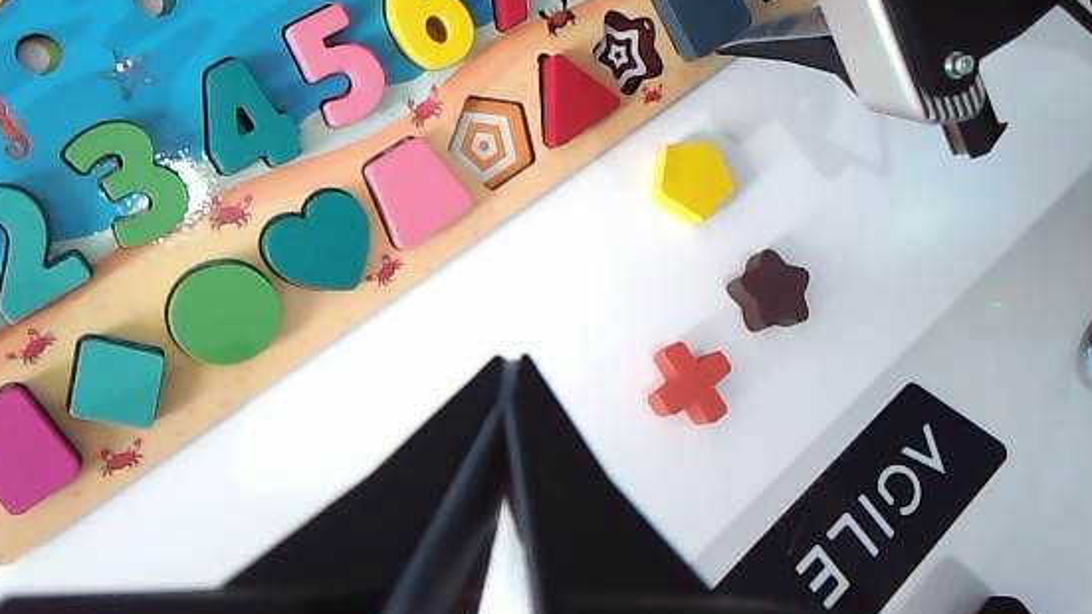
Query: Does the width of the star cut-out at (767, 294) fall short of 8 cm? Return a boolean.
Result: true
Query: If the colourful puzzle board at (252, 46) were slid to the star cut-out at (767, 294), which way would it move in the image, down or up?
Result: down
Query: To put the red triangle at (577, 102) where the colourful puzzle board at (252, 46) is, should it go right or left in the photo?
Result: left
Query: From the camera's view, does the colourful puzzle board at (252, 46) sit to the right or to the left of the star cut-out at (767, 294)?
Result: left
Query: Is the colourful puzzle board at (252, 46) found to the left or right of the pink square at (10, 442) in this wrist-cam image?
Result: right
